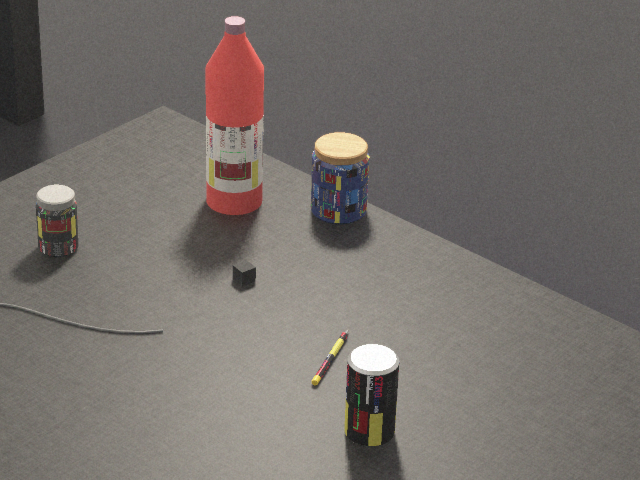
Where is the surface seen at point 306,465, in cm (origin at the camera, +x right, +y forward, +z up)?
(-1.7, 232.9, -28.8)

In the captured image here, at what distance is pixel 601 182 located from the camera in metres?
4.732

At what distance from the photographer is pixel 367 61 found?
5.283 metres

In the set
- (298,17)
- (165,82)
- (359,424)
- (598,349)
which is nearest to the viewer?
(359,424)

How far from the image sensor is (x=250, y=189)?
2825mm

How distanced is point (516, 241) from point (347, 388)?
219.4 centimetres

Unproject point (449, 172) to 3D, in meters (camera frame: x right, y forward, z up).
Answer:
(0.337, 4.754, 0.176)

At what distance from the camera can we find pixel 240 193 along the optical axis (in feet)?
9.253

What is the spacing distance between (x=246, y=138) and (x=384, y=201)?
1.870 metres

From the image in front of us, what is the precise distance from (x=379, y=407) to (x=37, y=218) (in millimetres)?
665

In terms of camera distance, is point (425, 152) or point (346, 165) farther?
point (425, 152)

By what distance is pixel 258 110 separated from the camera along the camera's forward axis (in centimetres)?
276.4

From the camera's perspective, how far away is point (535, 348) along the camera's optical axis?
2.560 meters

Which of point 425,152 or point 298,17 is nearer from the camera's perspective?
point 425,152

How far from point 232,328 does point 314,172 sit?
0.335m

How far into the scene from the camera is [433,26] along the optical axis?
549.2 cm

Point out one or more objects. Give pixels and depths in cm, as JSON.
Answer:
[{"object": "pen", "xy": [330, 358], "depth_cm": 251.2}, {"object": "block", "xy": [244, 273], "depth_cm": 266.2}]

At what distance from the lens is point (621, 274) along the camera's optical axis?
436.6 centimetres
